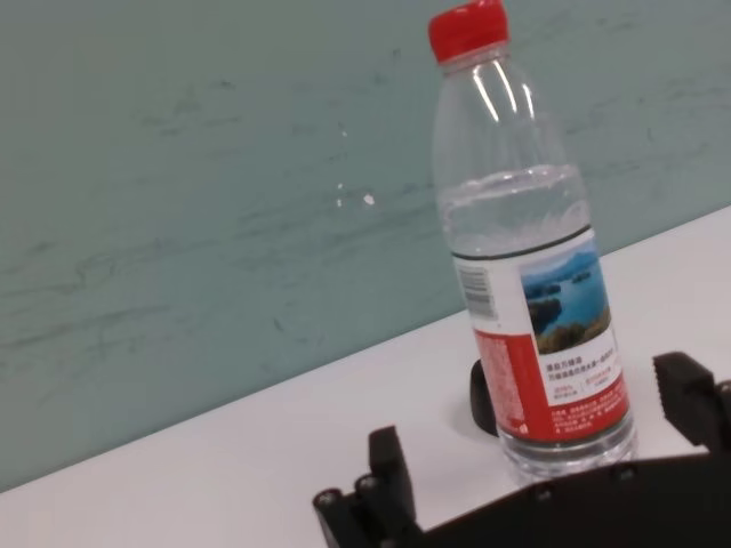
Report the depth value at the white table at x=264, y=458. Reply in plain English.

18 inches.

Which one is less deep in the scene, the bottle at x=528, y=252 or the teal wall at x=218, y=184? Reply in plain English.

The bottle, by the look of it.

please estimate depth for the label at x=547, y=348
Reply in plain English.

I'd say 12 inches.

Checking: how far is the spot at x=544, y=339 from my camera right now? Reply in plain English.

It's about 11 inches away.

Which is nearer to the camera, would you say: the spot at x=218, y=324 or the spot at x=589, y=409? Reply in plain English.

The spot at x=589, y=409, by the look of it.

